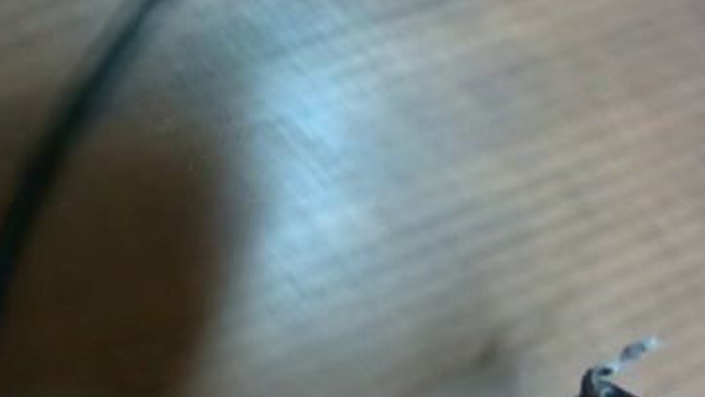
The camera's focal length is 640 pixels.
Give me the range from the camera to pixel (122, 360). Measure in mm. Roughly is fine. Return JSON.
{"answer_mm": 98}
Could you check if pixel (362, 67) is closer to the camera than 200 mm? Return JSON.
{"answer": true}
Please give distance of pixel (470, 199) from pixel (433, 321). Measure in mm. Roughly is fine. Return JSON.
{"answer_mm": 22}
How far is pixel (513, 152) away from pixel (362, 67)? Measure in mm. Roughly is fine. Return JSON.
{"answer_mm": 31}
Camera distance of pixel (470, 199)? Measure in mm. Roughly is fine. Return JSON.
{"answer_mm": 113}
Tell me how far into the scene pixel (513, 152) sits, measured from the camera. Measure in mm. Roughly is fine. Return JSON.
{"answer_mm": 114}
